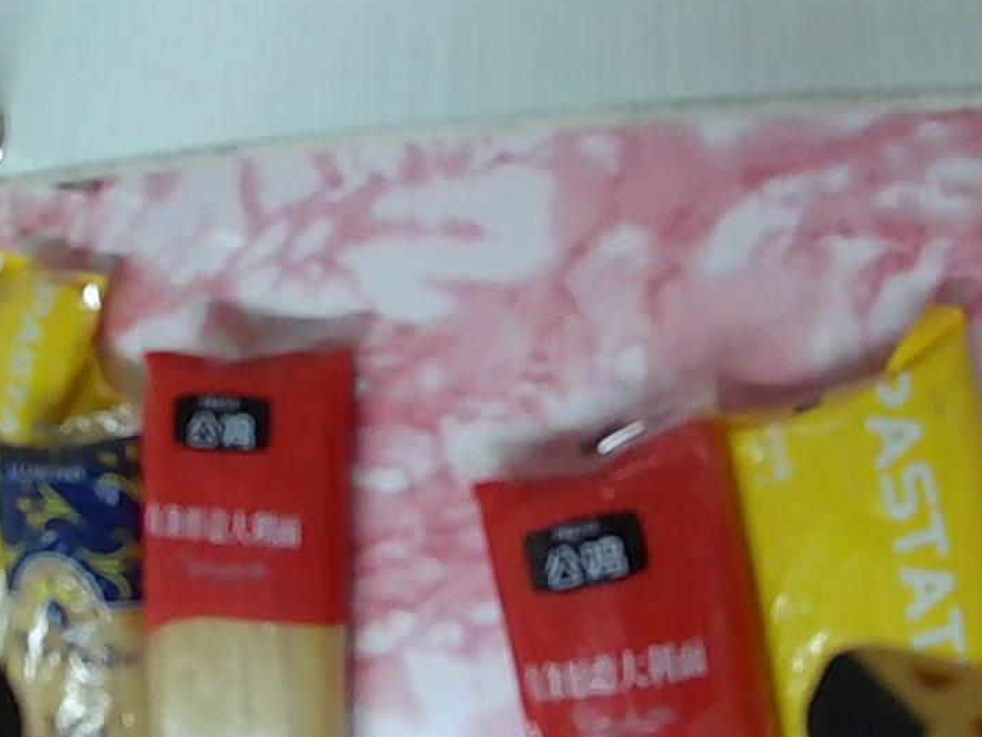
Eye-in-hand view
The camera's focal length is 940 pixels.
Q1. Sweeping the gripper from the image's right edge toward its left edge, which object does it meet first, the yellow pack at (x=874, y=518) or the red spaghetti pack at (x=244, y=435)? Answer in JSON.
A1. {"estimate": "the yellow pack"}

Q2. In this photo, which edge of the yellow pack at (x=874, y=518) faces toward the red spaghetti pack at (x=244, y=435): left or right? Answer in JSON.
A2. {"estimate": "left"}

